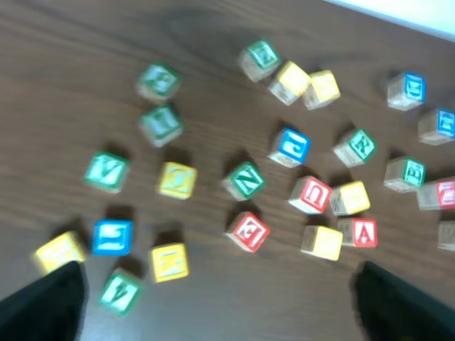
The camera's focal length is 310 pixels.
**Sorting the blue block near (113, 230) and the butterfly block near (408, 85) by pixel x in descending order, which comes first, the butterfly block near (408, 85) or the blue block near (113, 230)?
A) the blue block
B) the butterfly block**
B

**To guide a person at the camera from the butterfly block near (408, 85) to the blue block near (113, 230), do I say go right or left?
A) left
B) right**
A

